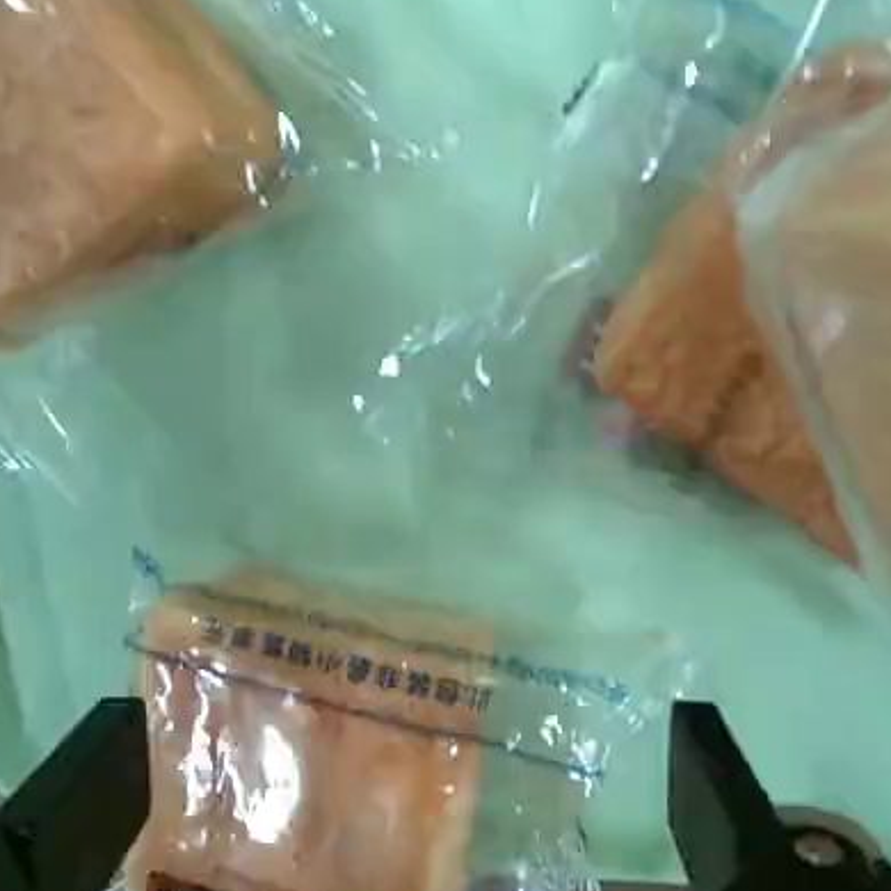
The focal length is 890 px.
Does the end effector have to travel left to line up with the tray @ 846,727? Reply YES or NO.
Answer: NO
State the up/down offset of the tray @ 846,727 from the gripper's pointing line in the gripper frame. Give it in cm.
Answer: down: 2.7
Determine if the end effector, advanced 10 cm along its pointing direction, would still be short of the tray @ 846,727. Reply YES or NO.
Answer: NO
